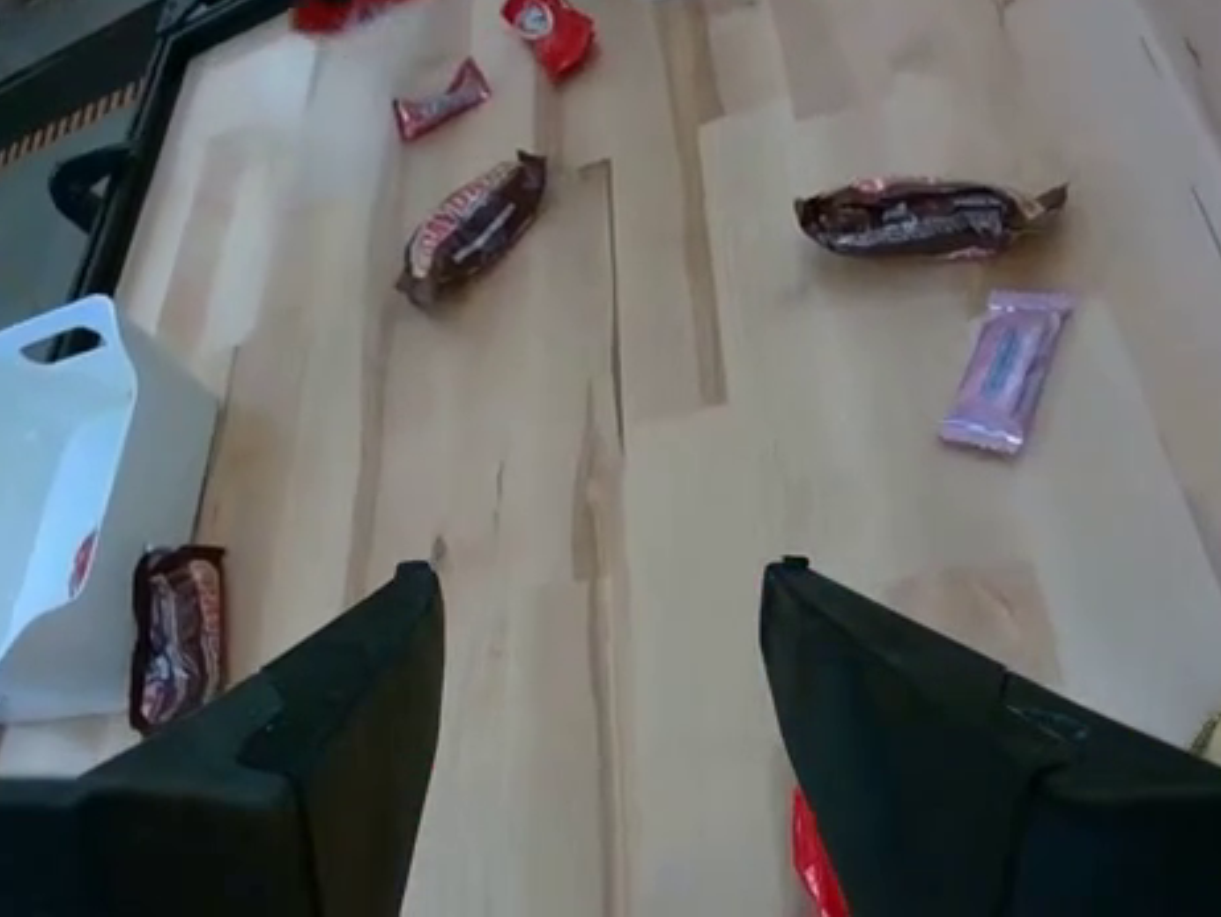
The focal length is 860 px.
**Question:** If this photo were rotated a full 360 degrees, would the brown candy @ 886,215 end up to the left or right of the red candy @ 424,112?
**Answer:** right

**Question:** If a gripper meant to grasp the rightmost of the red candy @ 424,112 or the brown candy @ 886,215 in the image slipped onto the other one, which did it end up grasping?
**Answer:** the red candy

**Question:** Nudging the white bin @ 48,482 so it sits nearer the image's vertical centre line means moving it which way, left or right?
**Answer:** right

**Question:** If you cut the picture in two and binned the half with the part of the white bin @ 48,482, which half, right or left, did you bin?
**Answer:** left

